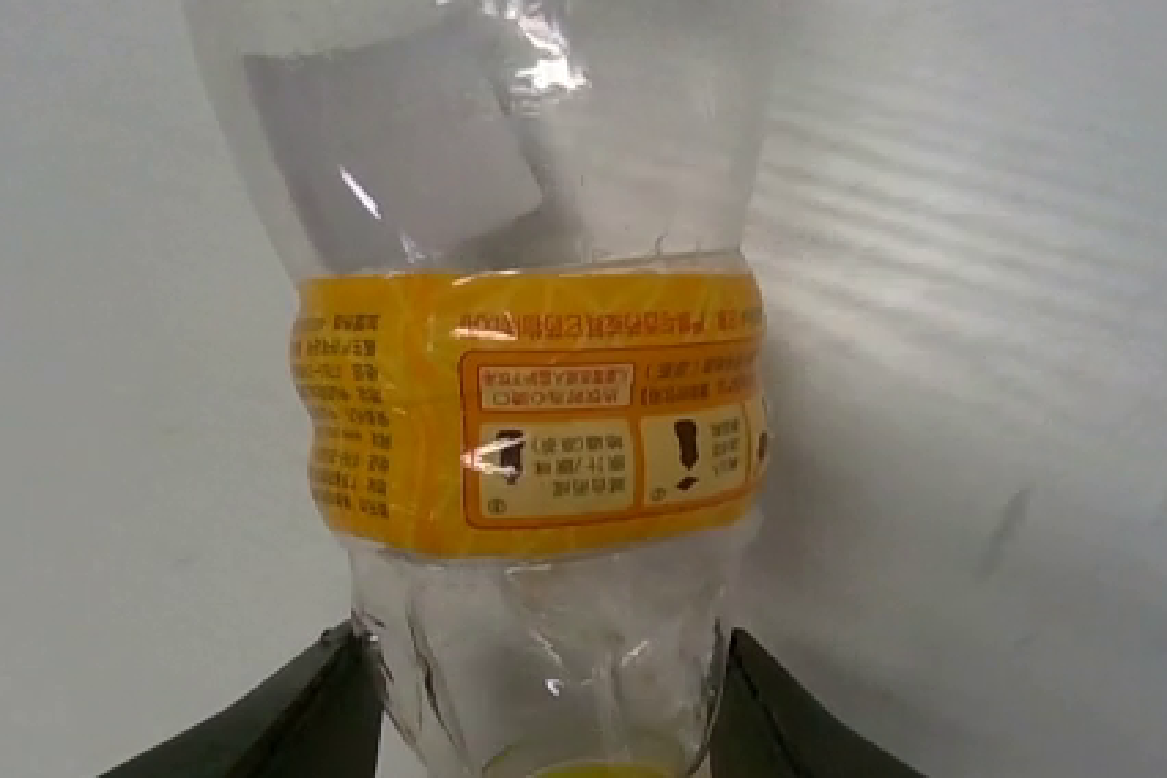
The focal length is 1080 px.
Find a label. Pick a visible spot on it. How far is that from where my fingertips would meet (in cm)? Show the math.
Where the fingertips would meet: at (546, 651), depth ≈ 14.9 cm
Label: at (497, 412), depth ≈ 10.7 cm
Forward = object depth − fingertip depth = 10.7 − 14.9 = -4.2 cm
Right of the fingertips ≈ -0.3 cm
Down from the fingertips ≈ -2.8 cm
Distance = √(forward² + right² + down²) = √((-4.2)² + (-0.3)² + (-2.8)²) = 5.1 cm
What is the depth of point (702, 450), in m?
0.12
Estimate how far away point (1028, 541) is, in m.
0.17
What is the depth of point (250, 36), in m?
0.18
